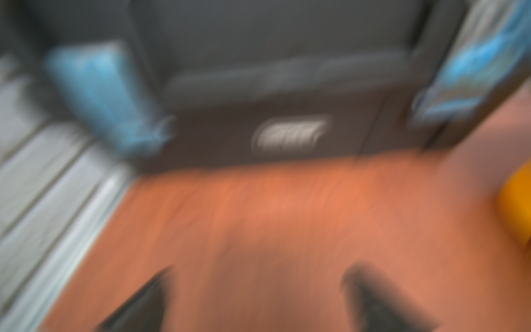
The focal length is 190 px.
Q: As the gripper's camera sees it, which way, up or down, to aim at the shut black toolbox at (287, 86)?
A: up
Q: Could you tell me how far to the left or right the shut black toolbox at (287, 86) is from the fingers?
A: 18 millimetres right
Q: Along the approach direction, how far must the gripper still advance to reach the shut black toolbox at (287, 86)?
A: 81 millimetres
